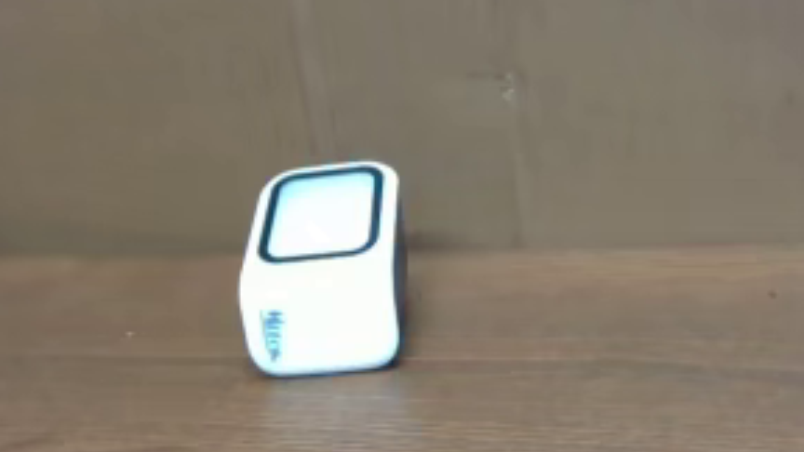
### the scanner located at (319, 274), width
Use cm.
The scanner located at (319, 274): about 9.3 centimeters.

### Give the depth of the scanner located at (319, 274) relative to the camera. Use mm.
508 millimeters from the camera.

